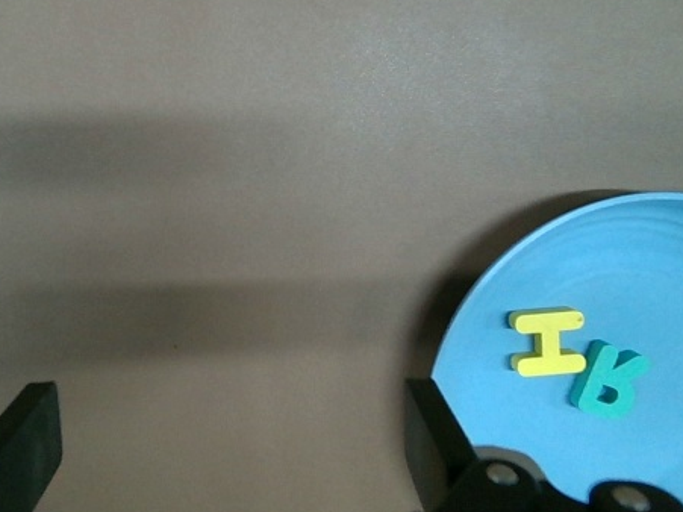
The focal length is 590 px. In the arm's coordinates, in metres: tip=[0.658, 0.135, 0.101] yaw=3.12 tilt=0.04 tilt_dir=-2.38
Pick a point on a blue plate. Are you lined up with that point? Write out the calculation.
Blue plate: pixel (677, 264)
Going straight down, the gripper lands at: (239, 283)
Gap right in the picture ≈ 0.203 m
Gap up in the picture ≈ 0.004 m
Picture right, in the arm's axes = (cos(yaw), sin(yaw)) = (cos(3.12), sin(3.12)) = (-1.000, 0.022)
Picture up, in the arm's axes = (-sin(yaw), cos(yaw)) = (-0.022, -1.000)
Move = gap right * picture right + gap up * picture up = 0.203 * (-1.000, 0.022) + 0.004 * (-0.022, -1.000) = (-0.203, 0.000) m
New position = tip + move = (0.658, 0.135) + (-0.203, 0.000) = (0.455, 0.135) m
Length of the move = sqrt((-0.203)^2 + 0.000^2) = 0.203 m
Lined up (within 0.02 m)? 0.203 >= 0.02, so no
